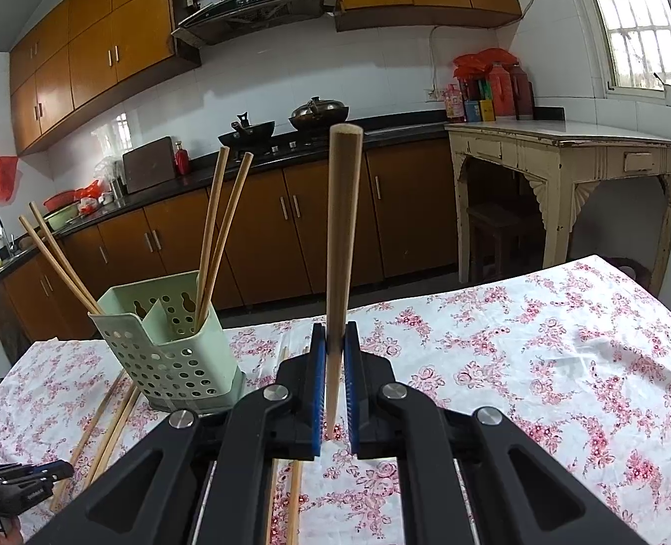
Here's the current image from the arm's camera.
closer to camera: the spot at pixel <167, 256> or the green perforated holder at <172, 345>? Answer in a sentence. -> In the depth comparison of the spot at pixel <167, 256> and the green perforated holder at <172, 345>, the closer one is the green perforated holder at <172, 345>.
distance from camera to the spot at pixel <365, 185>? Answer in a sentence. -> As far as I can tell, the spot at pixel <365, 185> is 1.35 m from the camera.
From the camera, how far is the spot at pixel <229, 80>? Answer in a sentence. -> From the lens, the spot at pixel <229, 80> is about 1.54 m away.
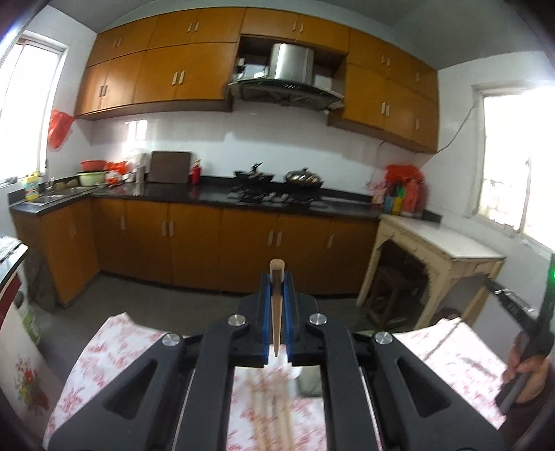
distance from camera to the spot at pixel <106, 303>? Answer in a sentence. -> As far as I can tell, the spot at pixel <106, 303> is 1.11 m from the camera.
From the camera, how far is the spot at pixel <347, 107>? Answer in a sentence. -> From the lens, the spot at pixel <347, 107> is about 1.42 m away.
